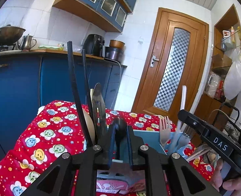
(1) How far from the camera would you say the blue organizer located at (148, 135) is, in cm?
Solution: 16.2
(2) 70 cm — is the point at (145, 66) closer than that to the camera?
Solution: No.
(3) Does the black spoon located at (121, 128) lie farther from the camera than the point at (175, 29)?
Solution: No.
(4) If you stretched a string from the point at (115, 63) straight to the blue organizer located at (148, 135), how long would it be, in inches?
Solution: 44.9
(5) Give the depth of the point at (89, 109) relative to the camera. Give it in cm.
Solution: 12.8
